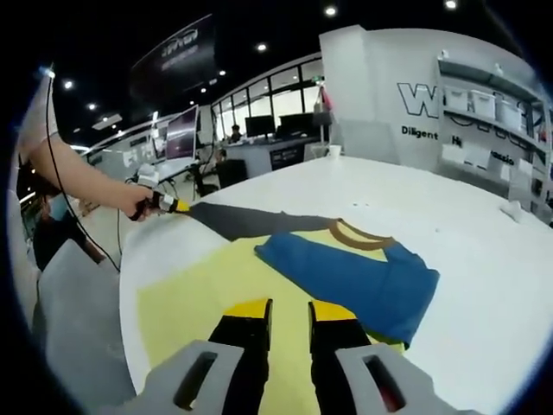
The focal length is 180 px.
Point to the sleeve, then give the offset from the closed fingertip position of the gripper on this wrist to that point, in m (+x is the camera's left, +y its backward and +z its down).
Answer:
[251,220], offset (0.098, -0.309, -0.045)

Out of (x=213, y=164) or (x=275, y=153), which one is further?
(x=213, y=164)

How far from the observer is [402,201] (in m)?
0.454

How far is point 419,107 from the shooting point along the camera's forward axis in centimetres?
157.7

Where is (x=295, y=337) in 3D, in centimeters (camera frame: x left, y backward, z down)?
(-0.9, -18.2, 14.3)

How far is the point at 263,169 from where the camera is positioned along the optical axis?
2359 millimetres

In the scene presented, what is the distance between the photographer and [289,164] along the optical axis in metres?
2.438

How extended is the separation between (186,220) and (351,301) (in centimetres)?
48.1

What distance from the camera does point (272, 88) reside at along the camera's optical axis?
368.3cm

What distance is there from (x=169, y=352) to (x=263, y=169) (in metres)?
2.342

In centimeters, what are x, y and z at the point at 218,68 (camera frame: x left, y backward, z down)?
(165.1, -307.1, -354.4)

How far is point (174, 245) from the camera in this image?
375 millimetres

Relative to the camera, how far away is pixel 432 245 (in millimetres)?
277

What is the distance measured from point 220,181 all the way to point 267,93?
2.858 m

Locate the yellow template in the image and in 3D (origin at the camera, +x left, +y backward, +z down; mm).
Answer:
[199,303], at (133, -232, 132)

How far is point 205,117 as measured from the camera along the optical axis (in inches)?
200.71

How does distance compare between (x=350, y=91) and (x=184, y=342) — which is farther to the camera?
(x=350, y=91)

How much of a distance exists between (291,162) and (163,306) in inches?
94.57

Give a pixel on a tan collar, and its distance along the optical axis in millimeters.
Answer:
(359, 235), 339 millimeters

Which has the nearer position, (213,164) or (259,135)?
(259,135)
